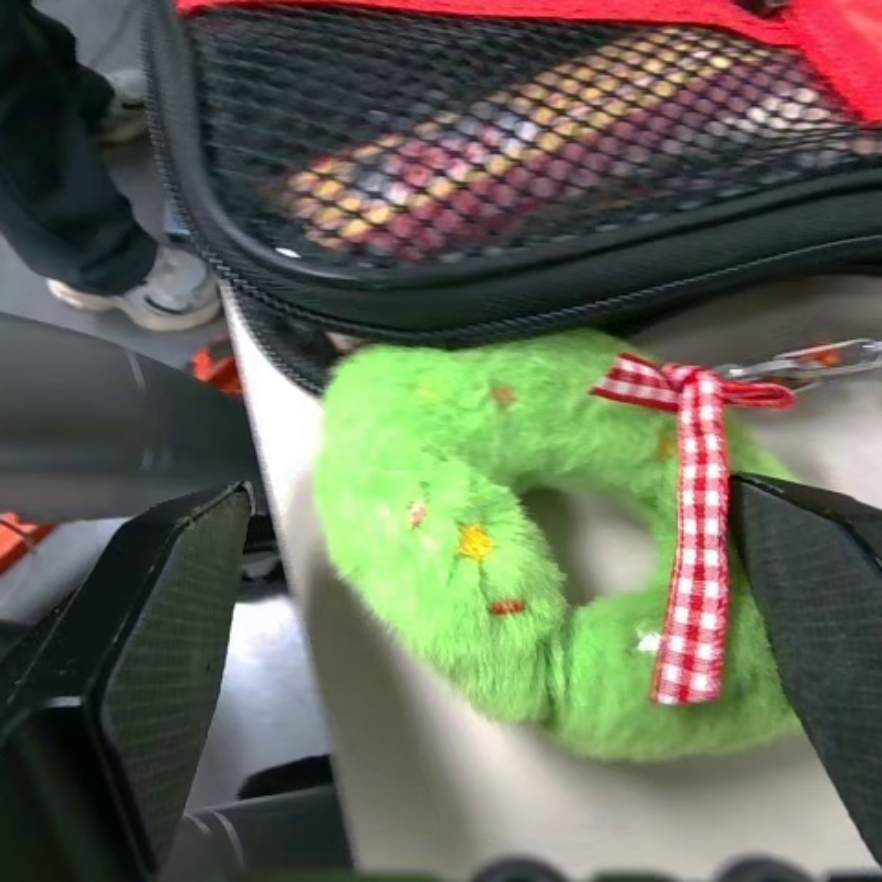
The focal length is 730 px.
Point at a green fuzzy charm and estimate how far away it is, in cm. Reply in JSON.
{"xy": [438, 436], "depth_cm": 10.5}
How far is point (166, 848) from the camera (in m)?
0.072
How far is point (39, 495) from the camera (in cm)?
35.3
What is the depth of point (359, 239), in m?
0.110
